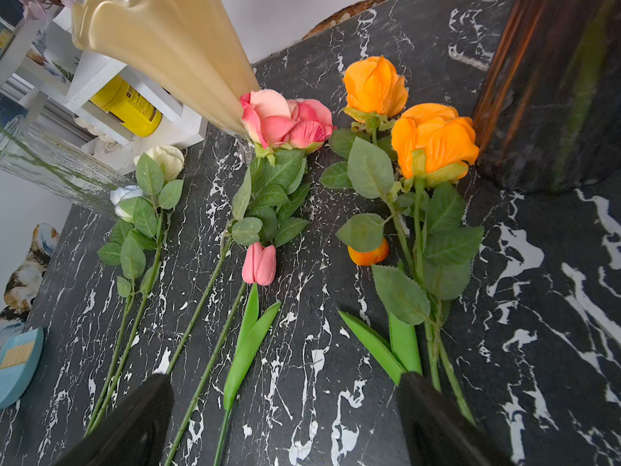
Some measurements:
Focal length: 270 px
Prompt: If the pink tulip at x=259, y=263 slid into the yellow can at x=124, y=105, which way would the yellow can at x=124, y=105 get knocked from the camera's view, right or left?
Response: left

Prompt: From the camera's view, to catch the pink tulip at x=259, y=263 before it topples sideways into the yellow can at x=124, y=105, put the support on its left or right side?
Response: left

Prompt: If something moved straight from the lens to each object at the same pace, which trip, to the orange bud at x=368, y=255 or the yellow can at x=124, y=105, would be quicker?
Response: the orange bud

